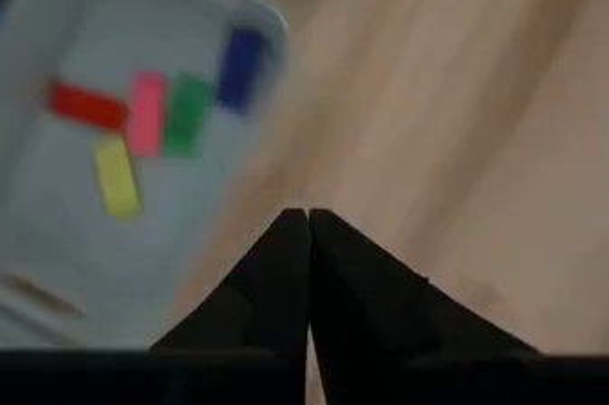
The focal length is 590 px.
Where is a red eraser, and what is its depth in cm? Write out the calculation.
Location: (76, 105)
Opposite edges: (49, 95), (124, 119)
Size in pixels = sqrt((124 - 49)**2 + (119 - 95)**2) = 79 px
Actual size ~ 5.0 cm
Depth = focal length * actual size / size in pixels = 590 * 5.0 / 79 = 37.3 cm
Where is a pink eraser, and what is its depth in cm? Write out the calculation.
Location: (149, 82)
Opposite edges: (141, 156), (152, 72)
Size in pixels = sqrt((152 - 141)**2 + (156 - 72)**2) = 85 px
Actual size ~ 5.2 cm
Depth = focal length * actual size / size in pixels = 590 * 5.2 / 85 = 36.1 cm
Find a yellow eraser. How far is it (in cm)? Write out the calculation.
Location: (112, 163)
Opposite edges: (107, 137), (124, 215)
Size in pixels = sqrt((124 - 107)**2 + (215 - 137)**2) = 80 px
Actual size ~ 4.9 cm
Depth = focal length * actual size / size in pixels = 590 * 4.9 / 80 = 36.1 cm
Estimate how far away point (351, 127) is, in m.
0.36
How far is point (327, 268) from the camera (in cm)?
8.3
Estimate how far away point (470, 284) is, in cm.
36.4
